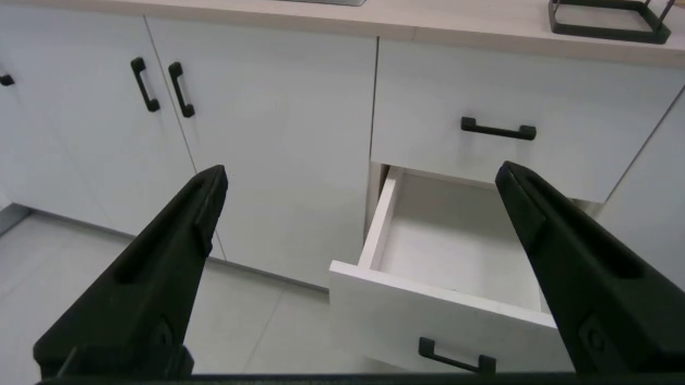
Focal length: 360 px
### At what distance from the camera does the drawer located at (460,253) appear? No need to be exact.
About 0.69 meters.

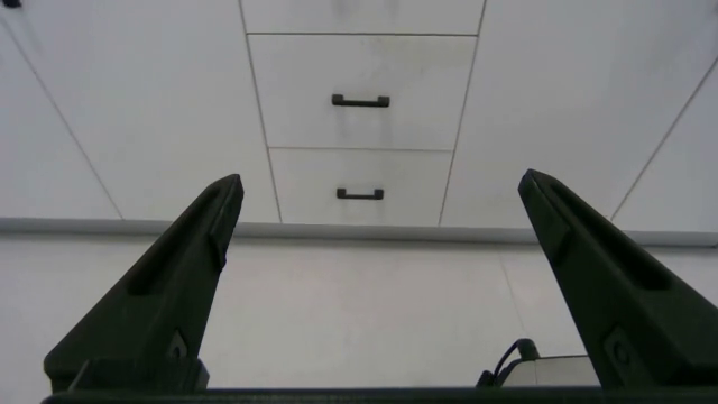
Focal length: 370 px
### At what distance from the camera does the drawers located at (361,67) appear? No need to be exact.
About 0.62 meters.

